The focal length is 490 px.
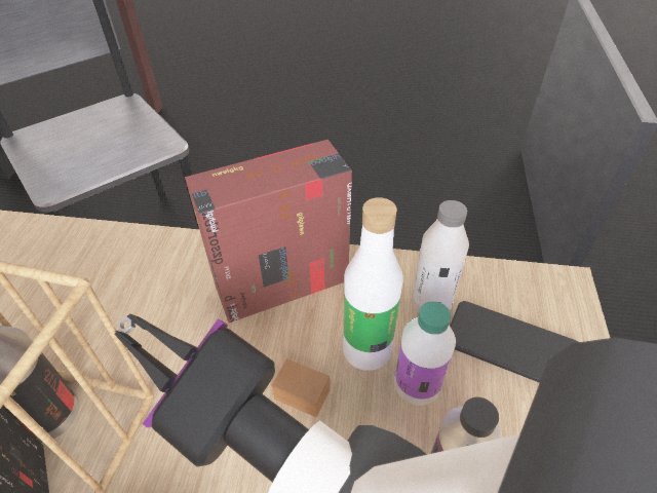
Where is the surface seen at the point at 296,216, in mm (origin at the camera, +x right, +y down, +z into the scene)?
(-36, -34, 553)

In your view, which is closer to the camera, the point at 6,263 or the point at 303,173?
the point at 6,263

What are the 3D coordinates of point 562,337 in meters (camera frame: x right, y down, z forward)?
(0.286, 0.111, 0.606)

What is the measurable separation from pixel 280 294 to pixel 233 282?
0.247 feet

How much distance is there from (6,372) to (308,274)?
13.14 inches

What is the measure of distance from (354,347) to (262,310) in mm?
147

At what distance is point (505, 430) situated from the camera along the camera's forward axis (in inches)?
21.05

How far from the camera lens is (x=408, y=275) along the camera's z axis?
0.686 metres

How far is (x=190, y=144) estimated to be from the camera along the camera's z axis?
7.353 ft

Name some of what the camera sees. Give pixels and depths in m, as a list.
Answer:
- bottle (441, 257): 0.554 m
- phone (505, 340): 0.603 m
- block (301, 387): 0.535 m

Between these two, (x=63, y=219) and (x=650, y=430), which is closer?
(x=650, y=430)

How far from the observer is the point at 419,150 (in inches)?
86.37

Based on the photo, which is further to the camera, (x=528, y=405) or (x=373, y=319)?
(x=528, y=405)

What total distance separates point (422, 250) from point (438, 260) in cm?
2.5

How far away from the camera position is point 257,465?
1.220 ft

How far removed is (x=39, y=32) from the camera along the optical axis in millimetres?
1385

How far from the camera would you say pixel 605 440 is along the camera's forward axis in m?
0.175

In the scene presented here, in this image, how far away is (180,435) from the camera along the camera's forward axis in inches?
15.09
